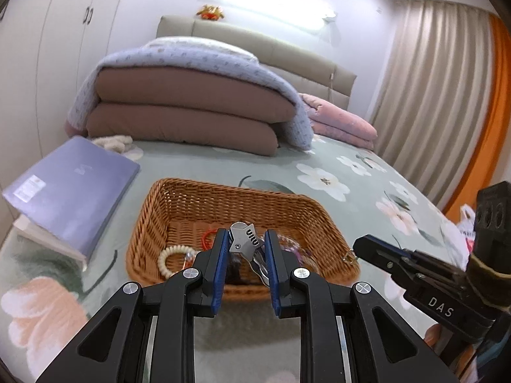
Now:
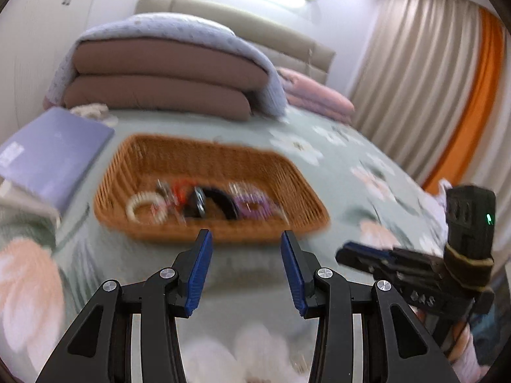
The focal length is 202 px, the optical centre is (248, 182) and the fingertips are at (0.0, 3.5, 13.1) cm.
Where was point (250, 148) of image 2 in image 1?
[280, 192]
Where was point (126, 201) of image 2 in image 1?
[158, 253]
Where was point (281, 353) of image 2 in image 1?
out of view
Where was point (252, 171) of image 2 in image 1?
[283, 217]
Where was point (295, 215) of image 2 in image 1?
[325, 264]
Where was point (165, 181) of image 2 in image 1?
[195, 228]
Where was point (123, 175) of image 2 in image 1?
[153, 225]
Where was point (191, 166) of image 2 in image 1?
[222, 211]
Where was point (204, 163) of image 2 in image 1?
[235, 208]
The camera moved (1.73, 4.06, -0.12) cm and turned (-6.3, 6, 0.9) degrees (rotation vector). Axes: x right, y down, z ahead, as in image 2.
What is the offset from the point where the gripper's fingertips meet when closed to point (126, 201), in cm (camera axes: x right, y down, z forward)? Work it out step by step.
Same point in image 1: (158, 253)
Lens distortion: too large to triangulate
Depth ≈ 22.2 cm
Right of the camera ≈ -15.5 cm
Down from the camera ≈ 2.5 cm
Offset = (right, down, depth) - fingertips = (-15.5, 2.5, 22.2) - (0.0, 3.5, 13.1) = (-15.5, -1.0, 9.1) cm
Between the fingers? no
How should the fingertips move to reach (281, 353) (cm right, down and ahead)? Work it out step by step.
Same point in image 1: out of view, so can't triangulate
Depth ≈ 15.1 cm
Right of the camera ≈ 3.5 cm
Down from the camera ≈ 17.8 cm
Offset = (right, down, depth) - fingertips = (3.5, 17.8, 15.1) - (0.0, 3.5, 13.1) = (3.5, 14.3, 2.0) cm
Between the fingers? no
